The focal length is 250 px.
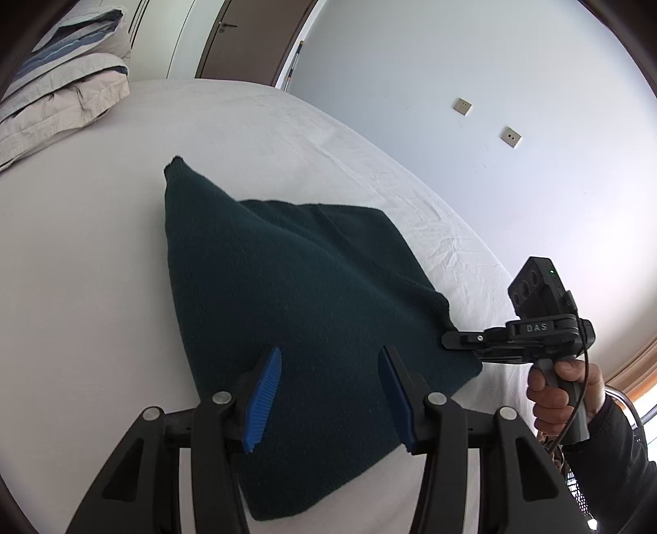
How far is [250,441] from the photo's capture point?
0.07 metres

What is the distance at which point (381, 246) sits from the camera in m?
0.29

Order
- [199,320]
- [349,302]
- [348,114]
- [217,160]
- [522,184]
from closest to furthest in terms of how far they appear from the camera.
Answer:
[199,320]
[349,302]
[217,160]
[522,184]
[348,114]

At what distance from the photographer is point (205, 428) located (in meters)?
0.06

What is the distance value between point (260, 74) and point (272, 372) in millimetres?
2945

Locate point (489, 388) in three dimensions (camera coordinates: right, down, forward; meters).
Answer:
(0.202, 0.130, 0.252)

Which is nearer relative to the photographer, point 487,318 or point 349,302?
point 349,302

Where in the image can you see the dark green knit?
(296,296)

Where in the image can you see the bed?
(82, 267)

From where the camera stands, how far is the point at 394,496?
142mm

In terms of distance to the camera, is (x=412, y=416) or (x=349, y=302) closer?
(x=412, y=416)

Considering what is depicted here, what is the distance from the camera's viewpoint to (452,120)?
1069 mm

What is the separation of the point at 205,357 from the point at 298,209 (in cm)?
19.9

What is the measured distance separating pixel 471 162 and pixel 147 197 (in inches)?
55.37

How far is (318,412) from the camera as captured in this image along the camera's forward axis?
141 mm

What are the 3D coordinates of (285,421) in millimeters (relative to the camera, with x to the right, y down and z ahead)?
(-26, 80, 131)

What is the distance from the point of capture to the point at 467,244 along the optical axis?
19.01 inches

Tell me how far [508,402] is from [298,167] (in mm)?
499

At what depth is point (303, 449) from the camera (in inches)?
4.96
